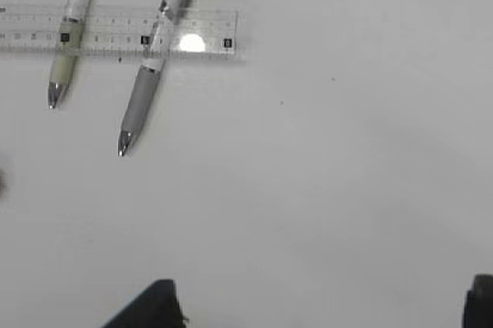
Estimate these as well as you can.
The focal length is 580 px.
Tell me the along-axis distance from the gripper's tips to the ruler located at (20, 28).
Around 26.6cm forward.
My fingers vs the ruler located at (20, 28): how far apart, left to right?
It comes to 17.5cm left.
